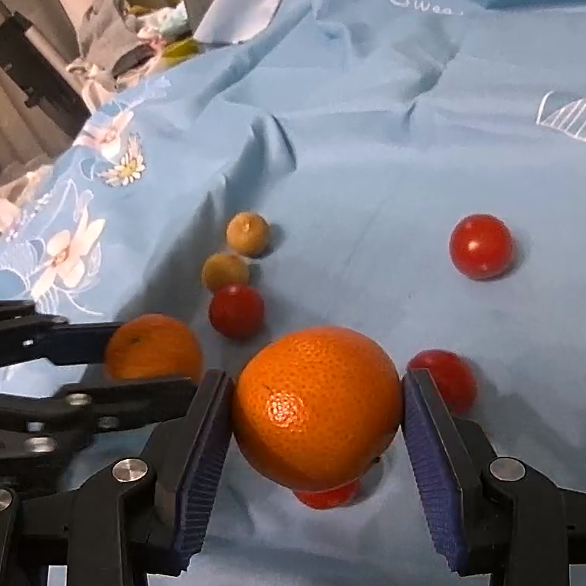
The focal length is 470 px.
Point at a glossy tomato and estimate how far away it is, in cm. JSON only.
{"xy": [480, 243], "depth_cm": 20.7}
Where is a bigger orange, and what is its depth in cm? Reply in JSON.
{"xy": [319, 398], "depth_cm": 10.2}
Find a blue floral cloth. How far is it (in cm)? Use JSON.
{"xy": [425, 74], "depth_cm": 33.3}
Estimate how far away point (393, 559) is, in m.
0.138
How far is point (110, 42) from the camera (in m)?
0.662
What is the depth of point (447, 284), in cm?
22.4
